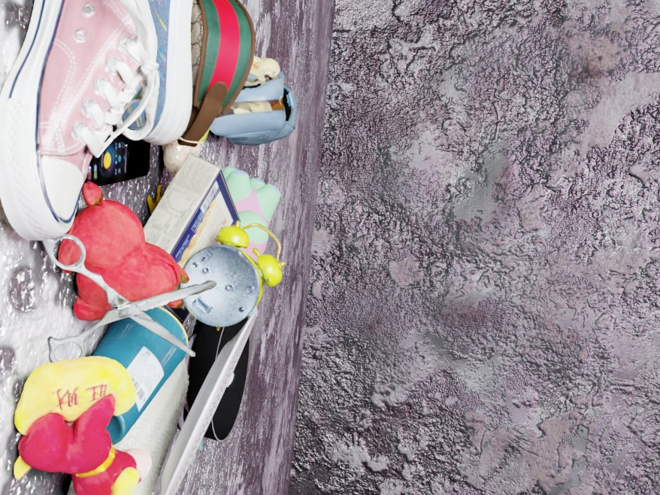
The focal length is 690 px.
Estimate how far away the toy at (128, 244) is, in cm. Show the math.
Endpoints: (86, 182), (133, 300)
True size ≈ 10.3 cm
Size in the image = √((133 - 86)² + (300 - 182)²) = 127 px
Depth = focal length × true size / size in the image = 690 × 10.3 / 127 = 56.0 cm
